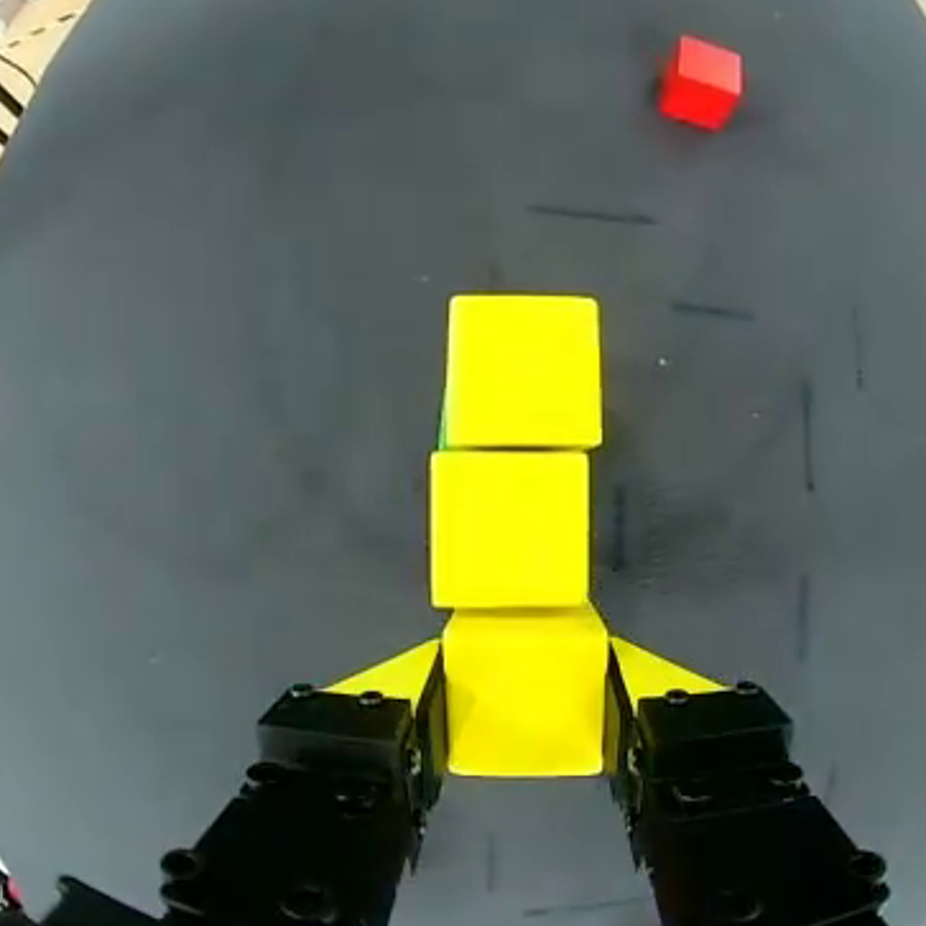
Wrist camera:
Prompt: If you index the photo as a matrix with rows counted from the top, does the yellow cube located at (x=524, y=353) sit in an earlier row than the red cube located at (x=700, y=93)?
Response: no

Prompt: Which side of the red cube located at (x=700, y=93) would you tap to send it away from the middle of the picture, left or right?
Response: left

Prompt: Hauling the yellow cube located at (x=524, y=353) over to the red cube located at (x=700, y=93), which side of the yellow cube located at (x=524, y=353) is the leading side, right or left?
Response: right

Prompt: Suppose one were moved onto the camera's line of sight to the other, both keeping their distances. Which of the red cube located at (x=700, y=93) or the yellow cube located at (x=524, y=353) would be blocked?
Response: the red cube

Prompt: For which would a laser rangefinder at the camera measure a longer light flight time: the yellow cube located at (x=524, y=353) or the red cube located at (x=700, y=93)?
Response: the red cube

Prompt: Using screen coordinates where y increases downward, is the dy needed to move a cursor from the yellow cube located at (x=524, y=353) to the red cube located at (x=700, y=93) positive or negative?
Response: negative

